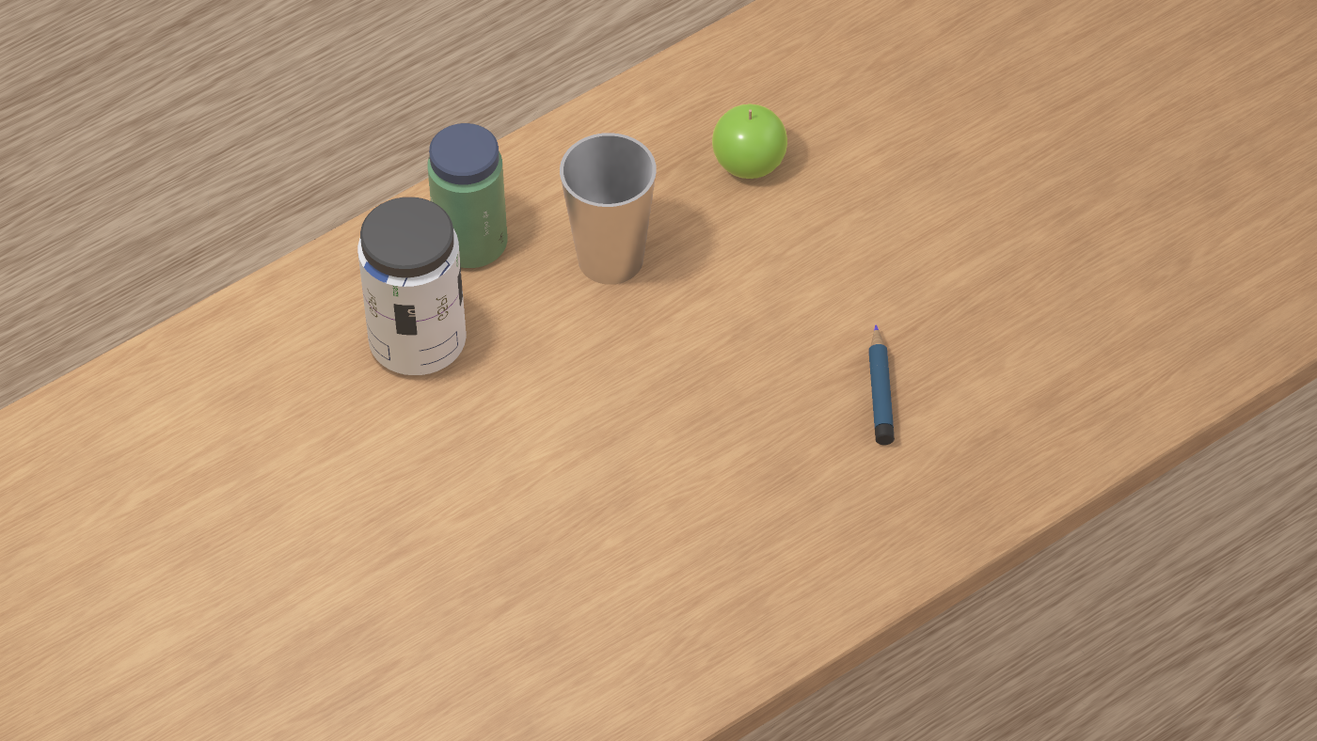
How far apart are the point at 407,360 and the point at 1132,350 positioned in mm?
587

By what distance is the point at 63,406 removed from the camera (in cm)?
301.1

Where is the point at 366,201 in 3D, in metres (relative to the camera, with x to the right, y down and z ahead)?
(-0.313, -0.181, 4.010)

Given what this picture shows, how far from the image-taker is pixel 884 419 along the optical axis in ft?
9.766

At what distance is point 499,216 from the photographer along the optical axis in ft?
10.023

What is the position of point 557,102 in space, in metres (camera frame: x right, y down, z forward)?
(-0.111, -0.294, 4.093)

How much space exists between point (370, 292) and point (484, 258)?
152 mm

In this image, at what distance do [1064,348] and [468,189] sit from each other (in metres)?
0.500

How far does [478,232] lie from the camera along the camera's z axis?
3051 mm

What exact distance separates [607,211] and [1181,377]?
482mm

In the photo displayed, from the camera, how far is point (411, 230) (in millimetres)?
2935

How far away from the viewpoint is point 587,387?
301.8 cm

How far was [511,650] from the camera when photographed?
2.867 metres

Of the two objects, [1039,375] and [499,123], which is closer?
[1039,375]

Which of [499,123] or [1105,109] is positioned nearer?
[1105,109]

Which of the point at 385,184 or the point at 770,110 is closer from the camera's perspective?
the point at 770,110

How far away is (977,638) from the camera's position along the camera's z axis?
3.668 metres
